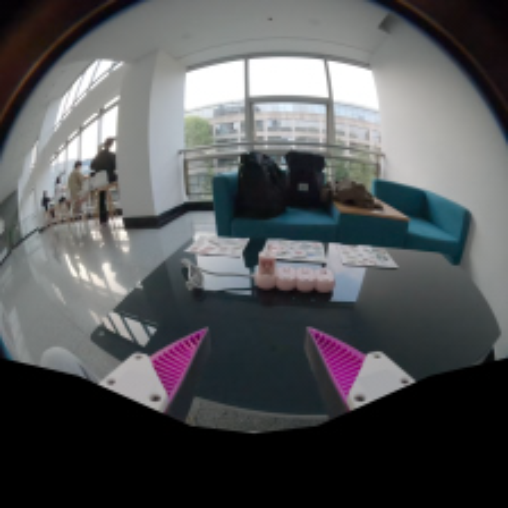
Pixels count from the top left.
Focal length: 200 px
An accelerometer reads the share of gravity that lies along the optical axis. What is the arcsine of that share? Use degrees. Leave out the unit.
27
